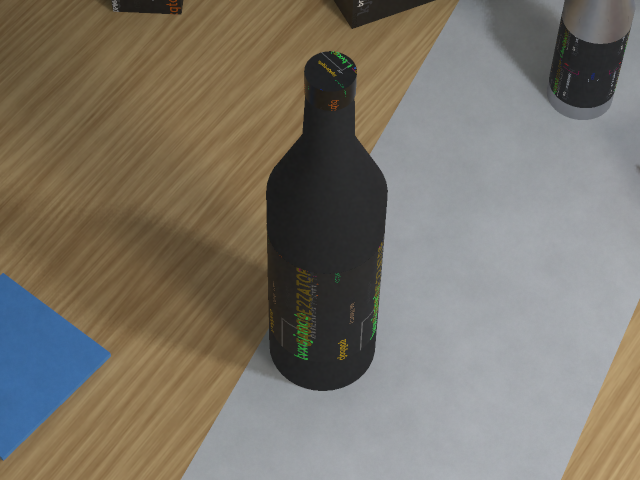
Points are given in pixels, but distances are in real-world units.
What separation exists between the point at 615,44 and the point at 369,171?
0.316 metres

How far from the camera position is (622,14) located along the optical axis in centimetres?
121.2

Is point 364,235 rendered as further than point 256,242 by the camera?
No

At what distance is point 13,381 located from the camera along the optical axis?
115.5 cm

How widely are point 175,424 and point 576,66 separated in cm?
40.9

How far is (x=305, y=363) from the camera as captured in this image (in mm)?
1132

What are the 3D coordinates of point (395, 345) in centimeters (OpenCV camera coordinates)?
(5.4, 7.6, 118.1)

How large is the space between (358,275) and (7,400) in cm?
27.6

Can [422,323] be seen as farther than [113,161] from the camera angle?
No

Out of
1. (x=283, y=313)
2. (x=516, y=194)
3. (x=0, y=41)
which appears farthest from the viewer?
(x=0, y=41)

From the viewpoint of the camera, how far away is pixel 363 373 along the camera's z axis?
1.166m

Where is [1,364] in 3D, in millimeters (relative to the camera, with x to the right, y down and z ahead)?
(-225, 88, 1163)

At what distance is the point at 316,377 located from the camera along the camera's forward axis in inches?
45.05

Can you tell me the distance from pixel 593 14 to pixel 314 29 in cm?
25.0

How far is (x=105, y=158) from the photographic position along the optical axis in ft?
4.178

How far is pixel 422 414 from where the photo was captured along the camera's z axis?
3.773 feet

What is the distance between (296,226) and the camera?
1.006 metres
